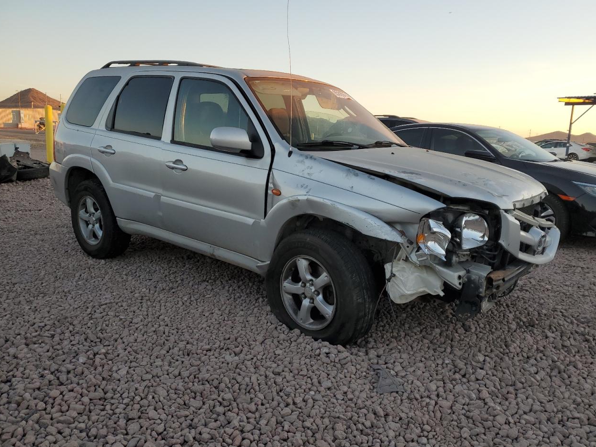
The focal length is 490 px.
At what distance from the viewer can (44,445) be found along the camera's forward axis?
7.59ft

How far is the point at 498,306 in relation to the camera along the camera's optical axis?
4215 mm

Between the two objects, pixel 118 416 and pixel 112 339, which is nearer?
pixel 118 416

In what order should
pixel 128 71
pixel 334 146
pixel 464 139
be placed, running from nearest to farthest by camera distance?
pixel 334 146 → pixel 128 71 → pixel 464 139

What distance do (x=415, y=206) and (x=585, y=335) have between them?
6.46ft

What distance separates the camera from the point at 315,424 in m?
2.57

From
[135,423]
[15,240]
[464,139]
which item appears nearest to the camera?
[135,423]

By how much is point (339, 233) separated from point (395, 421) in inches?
48.5

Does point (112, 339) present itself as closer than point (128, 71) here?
Yes

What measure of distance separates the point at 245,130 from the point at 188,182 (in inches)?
29.2

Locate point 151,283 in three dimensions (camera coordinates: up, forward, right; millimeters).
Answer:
(-563, 4523, -1363)

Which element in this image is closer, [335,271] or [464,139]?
[335,271]

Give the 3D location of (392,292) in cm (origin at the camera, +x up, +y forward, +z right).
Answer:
(-43, 303, 59)

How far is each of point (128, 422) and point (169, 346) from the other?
84 centimetres

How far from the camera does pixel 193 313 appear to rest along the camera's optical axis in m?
3.89

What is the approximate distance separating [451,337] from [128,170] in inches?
125

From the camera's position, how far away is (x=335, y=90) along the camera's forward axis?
4.68m

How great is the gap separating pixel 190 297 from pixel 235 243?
0.78 meters

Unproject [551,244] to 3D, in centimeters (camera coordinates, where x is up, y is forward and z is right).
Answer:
(-15, 357, 186)

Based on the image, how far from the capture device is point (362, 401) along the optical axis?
9.14 ft

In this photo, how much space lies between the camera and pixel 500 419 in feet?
8.81

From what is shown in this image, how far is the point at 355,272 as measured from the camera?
309 centimetres

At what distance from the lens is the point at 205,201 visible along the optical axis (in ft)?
12.9
